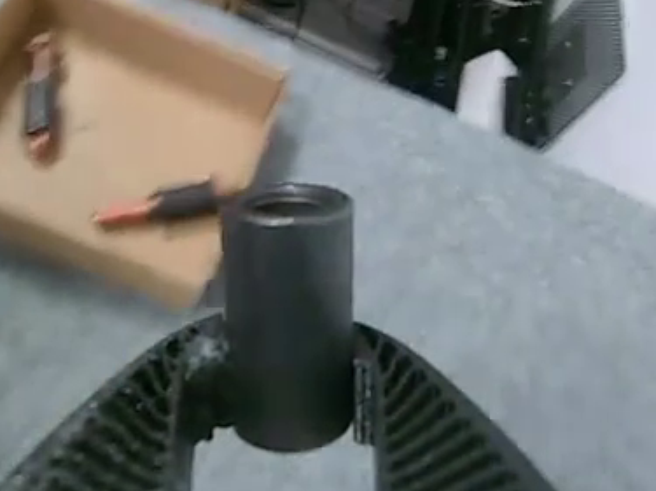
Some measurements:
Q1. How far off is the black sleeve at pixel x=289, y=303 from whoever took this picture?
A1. Close to 11.7 centimeters.

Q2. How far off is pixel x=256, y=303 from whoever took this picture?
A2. Close to 11.7 centimeters.

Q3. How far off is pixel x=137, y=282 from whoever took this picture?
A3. Close to 40.1 centimeters.

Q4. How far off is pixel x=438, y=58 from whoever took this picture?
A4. Close to 129.4 centimeters.

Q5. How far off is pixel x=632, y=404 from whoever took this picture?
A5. Close to 45.9 centimeters.

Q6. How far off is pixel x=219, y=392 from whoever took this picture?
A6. Close to 12.4 centimeters.

